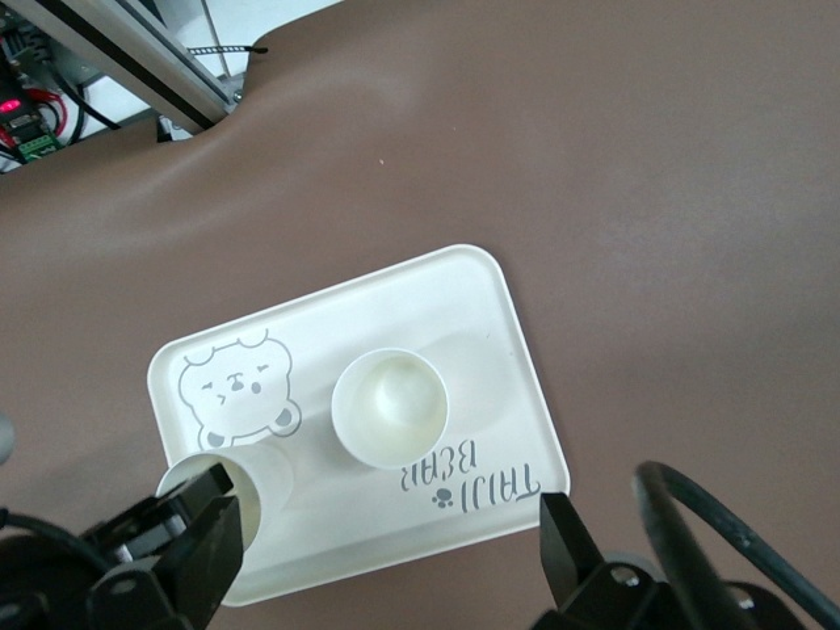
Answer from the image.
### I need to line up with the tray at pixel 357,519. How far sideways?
Probably 1.5 inches left.

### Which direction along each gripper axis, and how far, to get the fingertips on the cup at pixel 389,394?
Go 0.5 inches left, 1.2 inches down and 9.4 inches forward.

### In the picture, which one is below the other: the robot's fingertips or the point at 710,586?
In the picture, the point at 710,586 is below the robot's fingertips.

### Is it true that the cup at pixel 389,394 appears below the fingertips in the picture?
No.

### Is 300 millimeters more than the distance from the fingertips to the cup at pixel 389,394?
yes

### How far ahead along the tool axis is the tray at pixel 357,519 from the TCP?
About 8.9 inches.

